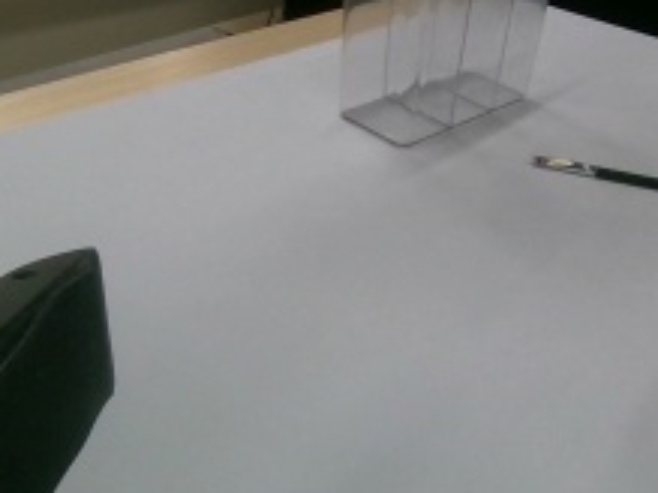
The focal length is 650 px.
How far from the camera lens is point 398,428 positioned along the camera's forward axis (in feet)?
0.73

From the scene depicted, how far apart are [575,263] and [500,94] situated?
0.16 metres

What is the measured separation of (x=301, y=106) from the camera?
41.7cm

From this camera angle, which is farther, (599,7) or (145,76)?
(599,7)

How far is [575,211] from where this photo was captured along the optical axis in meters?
0.33

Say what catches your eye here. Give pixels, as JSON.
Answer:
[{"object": "clear box", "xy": [440, 28]}]

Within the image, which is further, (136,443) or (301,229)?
(301,229)

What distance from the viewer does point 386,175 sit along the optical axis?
353 millimetres

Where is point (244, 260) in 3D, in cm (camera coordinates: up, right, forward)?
(-0.6, -3.7, 29.1)

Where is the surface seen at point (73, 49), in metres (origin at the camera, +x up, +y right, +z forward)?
(0.454, -0.587, 1.500)

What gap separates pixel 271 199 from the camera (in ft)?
1.09

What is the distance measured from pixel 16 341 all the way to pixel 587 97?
44.6 centimetres

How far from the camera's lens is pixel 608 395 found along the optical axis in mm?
236

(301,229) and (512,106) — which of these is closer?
(301,229)

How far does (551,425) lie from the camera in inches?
8.85

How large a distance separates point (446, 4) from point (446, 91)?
2.09 inches

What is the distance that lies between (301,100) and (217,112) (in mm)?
56

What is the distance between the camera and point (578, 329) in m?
0.26
